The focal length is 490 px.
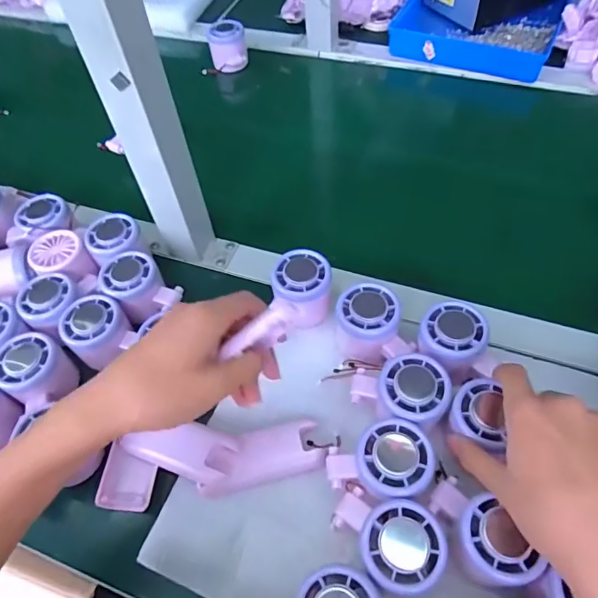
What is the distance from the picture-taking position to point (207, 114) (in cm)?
78.7

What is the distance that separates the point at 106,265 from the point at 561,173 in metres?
0.752

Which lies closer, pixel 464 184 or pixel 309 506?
pixel 309 506

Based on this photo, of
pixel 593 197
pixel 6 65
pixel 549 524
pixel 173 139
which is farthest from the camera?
pixel 593 197

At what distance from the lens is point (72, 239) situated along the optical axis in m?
0.503

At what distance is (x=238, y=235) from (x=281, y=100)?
0.816ft

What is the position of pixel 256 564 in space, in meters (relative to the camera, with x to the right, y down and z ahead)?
(-0.032, 0.197, 0.359)

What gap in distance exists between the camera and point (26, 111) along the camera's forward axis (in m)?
0.749

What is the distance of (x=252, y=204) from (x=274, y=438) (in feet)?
1.920

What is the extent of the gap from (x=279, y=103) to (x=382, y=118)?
0.631ft

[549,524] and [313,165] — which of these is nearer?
[549,524]

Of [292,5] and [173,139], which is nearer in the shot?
[173,139]

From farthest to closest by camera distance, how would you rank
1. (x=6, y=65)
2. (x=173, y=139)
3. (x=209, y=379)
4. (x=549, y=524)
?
1. (x=6, y=65)
2. (x=173, y=139)
3. (x=209, y=379)
4. (x=549, y=524)

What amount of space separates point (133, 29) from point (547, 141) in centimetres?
73.3

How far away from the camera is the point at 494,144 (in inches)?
34.24

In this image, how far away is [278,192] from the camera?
91.1 centimetres

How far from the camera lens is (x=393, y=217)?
0.960 m

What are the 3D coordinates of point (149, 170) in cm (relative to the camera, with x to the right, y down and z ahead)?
(-13.5, -11.6, 44.0)

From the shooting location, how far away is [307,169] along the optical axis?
914 mm

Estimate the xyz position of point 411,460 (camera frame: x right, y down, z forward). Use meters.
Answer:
(0.080, 0.114, 0.345)

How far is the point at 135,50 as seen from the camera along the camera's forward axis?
355 mm

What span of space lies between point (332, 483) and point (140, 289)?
25.2 centimetres

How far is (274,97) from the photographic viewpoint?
32.67 inches
